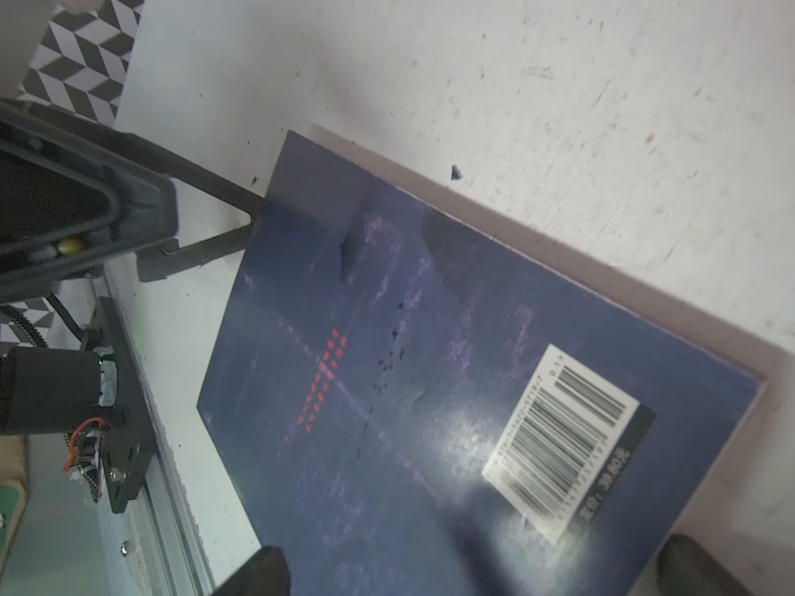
The gripper needs to line up with the navy book; what side-to-side move does that take in centimeters?
0.9 to the right

Is the gap between the fingertips and the barcode label at (x=573, y=414) smaller than 8 cm?
Yes.

In gripper-forward terms, how far away is the navy book from the tips in centimeters?
3.0

